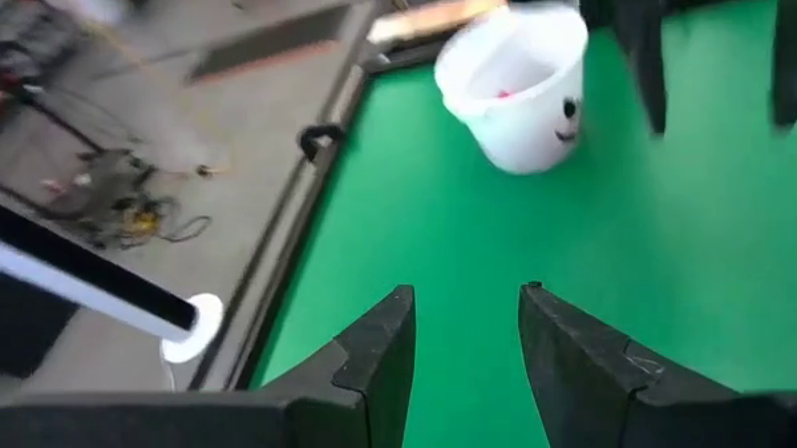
[request] is the white bucket seen at (509, 61) left of the jaws
[reply] No
[request] What's the forward offset of the white bucket seen at (509, 61) from the fingertips along the tool axis (centimeters)?
[reply] About 41.4 cm
[request] As viewed from the wrist camera, by how much is the white bucket seen at (509, 61) above or below the gripper's line (centimeters)?
[reply] Up 6.6 cm
